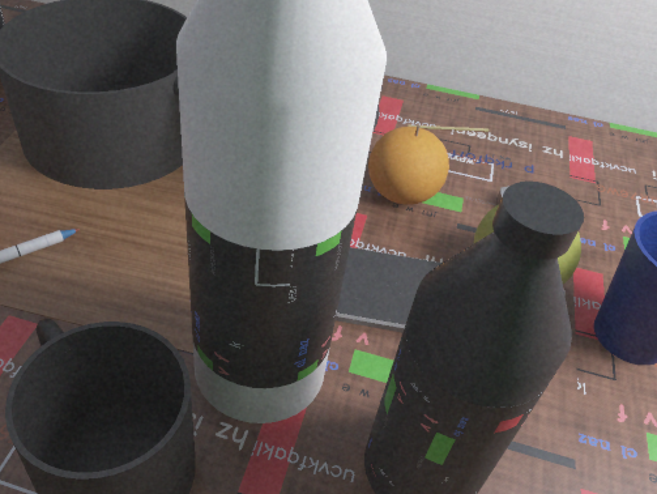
Q1. I want to know how far the mug at (103, 425) is from the spot at (48, 387). Report lengths in cm.
A1. 5.4 centimetres or so.

Q2. depth from camera for the bottle at (474, 358)
Report lengths in cm.
A2. About 26.6 centimetres.

Q3. is the mug at (103, 425) behind the pot at (96, 60) depth-wise
(Y/N)
A3. N

Q4. What distance is there between the bottle at (474, 358) and the pot at (96, 60) (cm)?
A4. approx 51.2 centimetres

